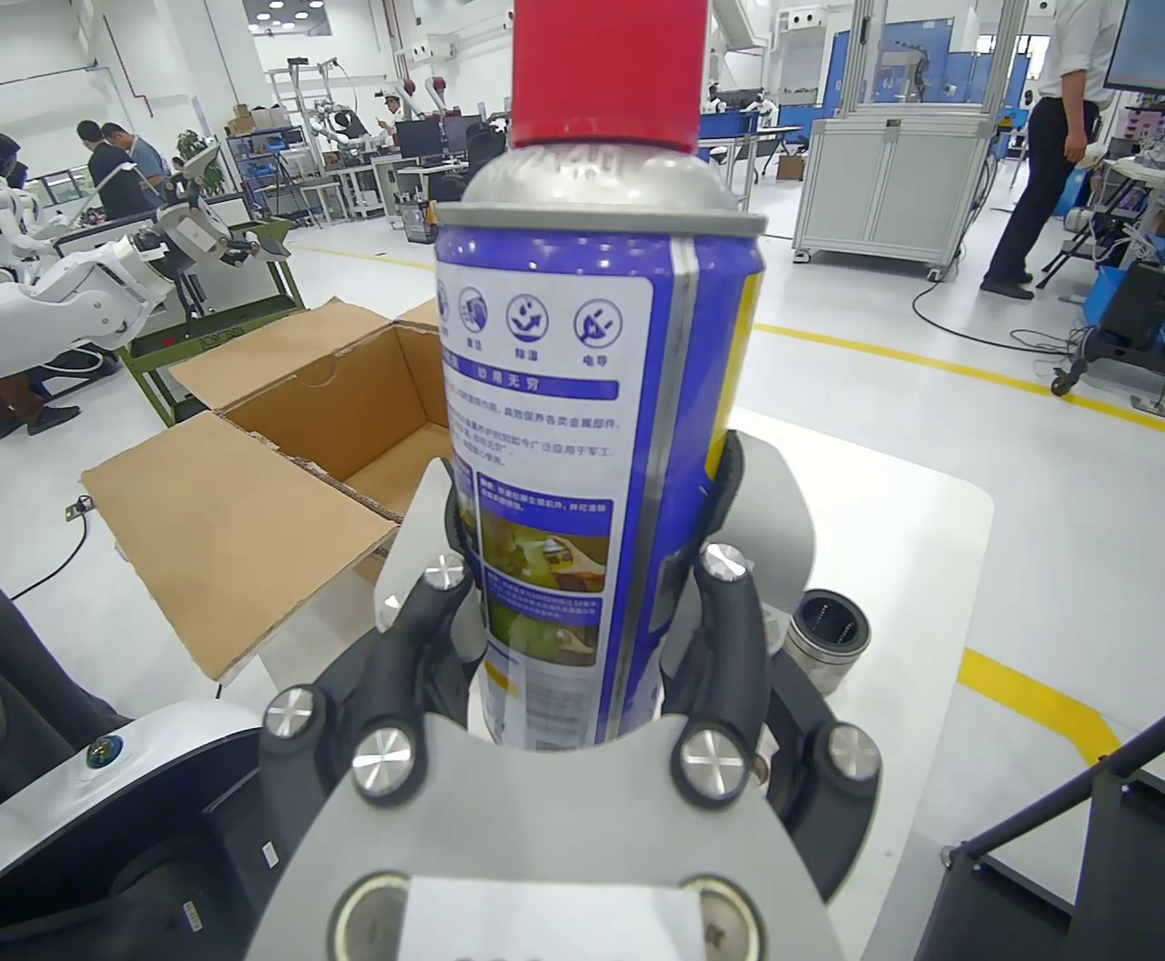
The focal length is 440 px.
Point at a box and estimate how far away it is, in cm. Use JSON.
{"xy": [237, 511], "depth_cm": 29.2}
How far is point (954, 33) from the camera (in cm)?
281.8
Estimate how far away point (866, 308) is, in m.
2.362
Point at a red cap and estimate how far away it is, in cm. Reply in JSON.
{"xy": [596, 68], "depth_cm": 6.6}
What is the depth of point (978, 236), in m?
3.253
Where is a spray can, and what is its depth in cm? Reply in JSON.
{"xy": [601, 268], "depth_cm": 6.5}
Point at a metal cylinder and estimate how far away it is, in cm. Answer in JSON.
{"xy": [823, 632], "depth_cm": 30.5}
